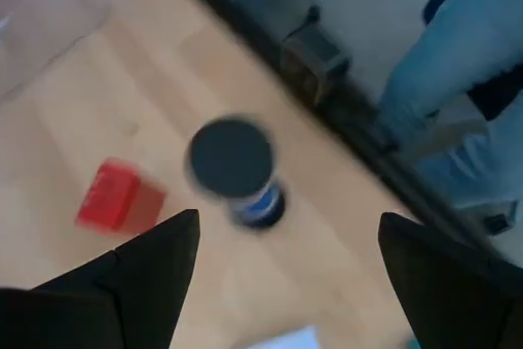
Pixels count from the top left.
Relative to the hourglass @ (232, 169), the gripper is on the right.
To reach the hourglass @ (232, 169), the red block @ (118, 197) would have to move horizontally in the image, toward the right.
